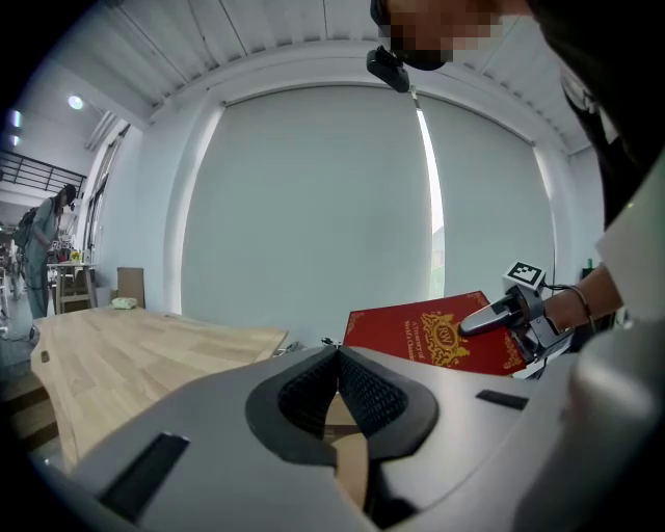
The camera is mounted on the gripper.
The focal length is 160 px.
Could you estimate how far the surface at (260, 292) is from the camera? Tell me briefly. The depth of the surface at (260, 292) is 0.890 m.
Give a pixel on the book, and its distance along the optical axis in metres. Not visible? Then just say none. (430, 334), 0.206 m
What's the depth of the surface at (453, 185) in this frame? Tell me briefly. In this image, the depth of the surface at (453, 185) is roughly 0.850 m.
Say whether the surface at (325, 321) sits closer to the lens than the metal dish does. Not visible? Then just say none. none
